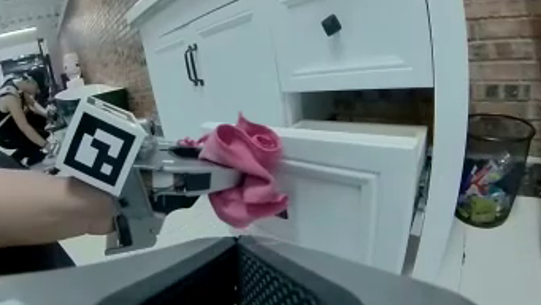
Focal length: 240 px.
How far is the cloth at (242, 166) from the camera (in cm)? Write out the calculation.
True size ≈ 11.6 cm
Edges: (223, 124), (266, 217)
Apparent size = √((266 - 223)² + (217 - 124)²) = 102 px
Distance = focal length × true size / apparent size = 240 × 11.6 / 102 = 27.3 cm
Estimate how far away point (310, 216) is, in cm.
27.9
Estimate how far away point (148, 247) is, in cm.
24.4
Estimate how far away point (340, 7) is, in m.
0.367
